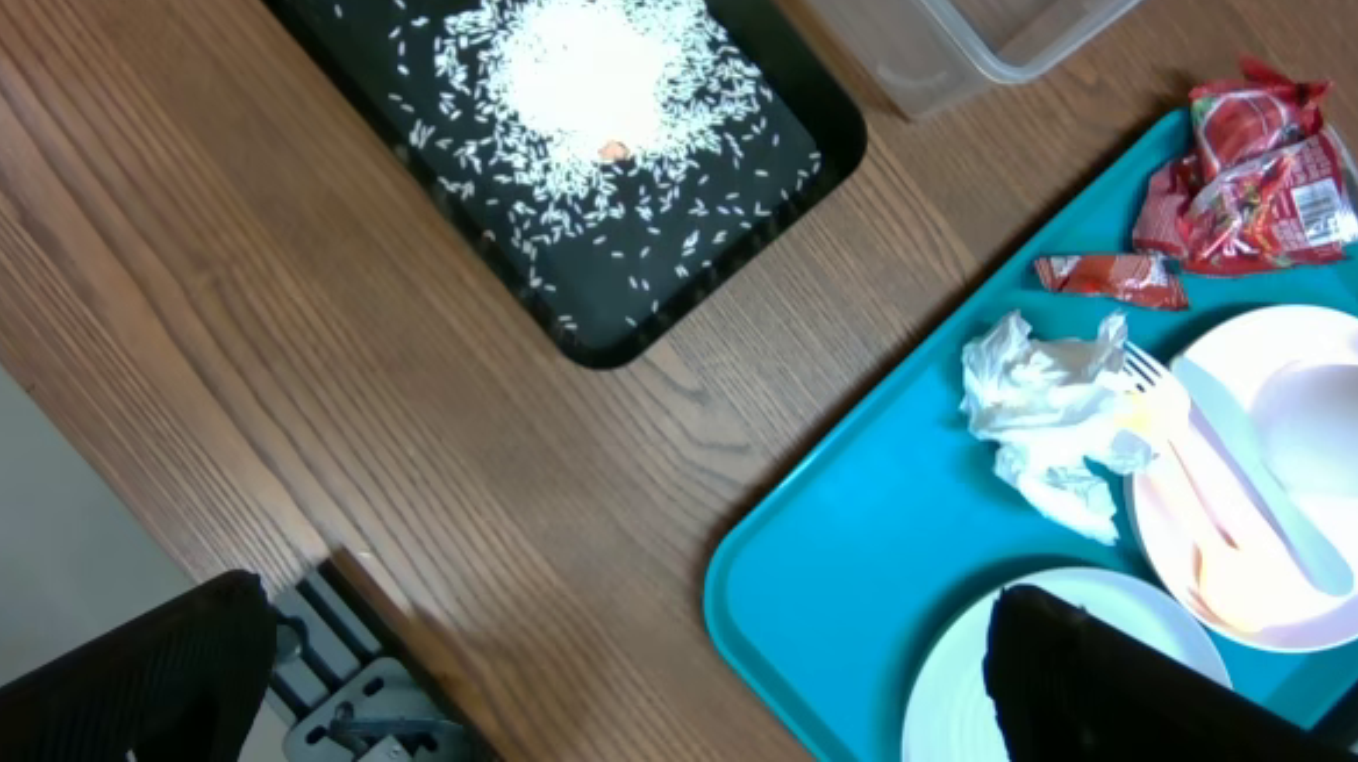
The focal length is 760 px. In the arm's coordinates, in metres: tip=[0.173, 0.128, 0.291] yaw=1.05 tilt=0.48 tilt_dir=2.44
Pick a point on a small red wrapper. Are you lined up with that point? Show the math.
Small red wrapper: at (1128, 277)
Where the gripper would land: (573, 418)
Error right in the picture ≈ 0.287 m
Error up in the picture ≈ 0.077 m
Picture right, in the arm's axes = (cos(yaw), sin(yaw)) = (cos(1.05), sin(1.05)) = (0.498, 0.867)
Picture up, in the arm's axes = (-sin(yaw), cos(yaw)) = (-0.867, 0.498)
Move = error right · picture right + error up · picture up = 0.287 · (0.498, 0.867) + 0.077 · (-0.867, 0.498) = (0.076, 0.287) m
Goal = tip + move = (0.173, 0.128) + (0.076, 0.287) = (0.249, 0.415) m
Distance to move = √(0.076² + 0.287²) = 0.297 m
Lined up (within 0.02 m)? 0.297 ≥ 0.02, so no
